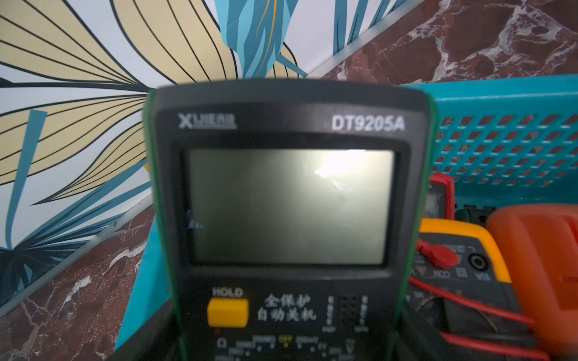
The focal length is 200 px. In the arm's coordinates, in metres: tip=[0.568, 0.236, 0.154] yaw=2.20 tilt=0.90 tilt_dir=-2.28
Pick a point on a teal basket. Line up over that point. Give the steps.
Teal basket: at (506, 139)
Where the gripper would land: (320, 280)
Gap right in the picture ≈ 0.149 m
Gap up in the picture ≈ 0.091 m
Picture right, in the arm's axes = (cos(yaw), sin(yaw)) = (cos(2.20), sin(2.20)) = (-0.589, 0.808)
Picture up, in the arm's axes = (-sin(yaw), cos(yaw)) = (-0.808, -0.589)
Move = gap right · picture right + gap up · picture up = 0.149 · (-0.589, 0.808) + 0.091 · (-0.808, -0.589) = (-0.161, 0.067) m
Goal = tip + move = (0.568, 0.236) + (-0.161, 0.067) = (0.407, 0.303) m
Length of the move = √((-0.161)² + 0.067²) = 0.174 m
Already lined up (within 0.02 m)? 0.174 ≥ 0.02, so no
